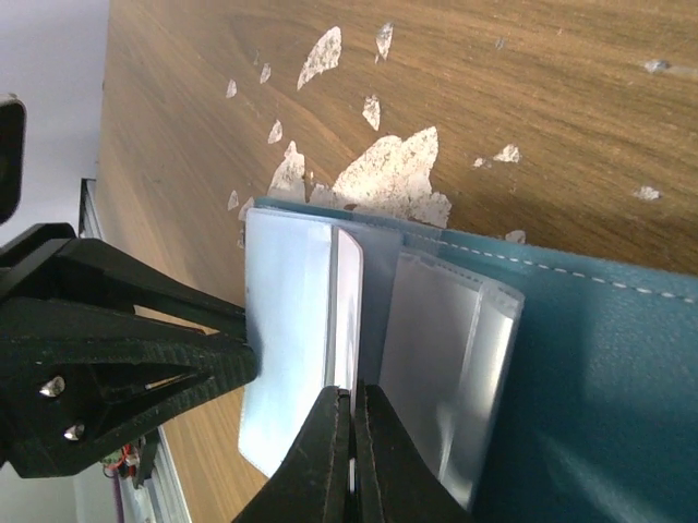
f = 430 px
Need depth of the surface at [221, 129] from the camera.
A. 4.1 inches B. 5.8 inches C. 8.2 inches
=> C.
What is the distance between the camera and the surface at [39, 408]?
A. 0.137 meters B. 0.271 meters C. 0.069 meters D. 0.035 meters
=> A.
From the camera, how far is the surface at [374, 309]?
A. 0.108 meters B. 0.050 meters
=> A.
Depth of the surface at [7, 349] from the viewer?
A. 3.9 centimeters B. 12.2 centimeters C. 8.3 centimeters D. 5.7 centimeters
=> B.
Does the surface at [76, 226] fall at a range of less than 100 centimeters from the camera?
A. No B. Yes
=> B.
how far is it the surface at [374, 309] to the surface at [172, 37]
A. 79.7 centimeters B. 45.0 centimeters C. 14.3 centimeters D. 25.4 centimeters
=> D.
